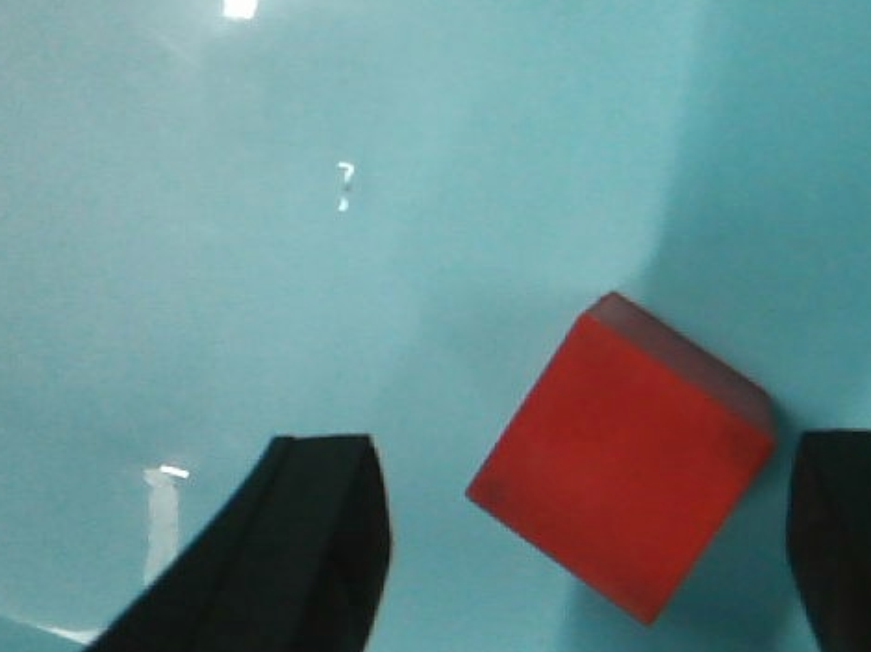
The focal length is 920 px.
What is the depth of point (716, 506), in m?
0.139
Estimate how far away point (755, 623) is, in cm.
17.7
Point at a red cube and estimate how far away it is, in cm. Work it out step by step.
Pixel: (621, 460)
Edge pixels: (533, 389), (725, 521)
Size in the image = sqrt((725 - 533)**2 + (521 - 389)**2) = 233 px
Physical size ~ 3.5 cm
Distance = focal length * physical size / size in the image = 920 * 3.5 / 233 = 13.8 cm
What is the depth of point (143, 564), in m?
0.196
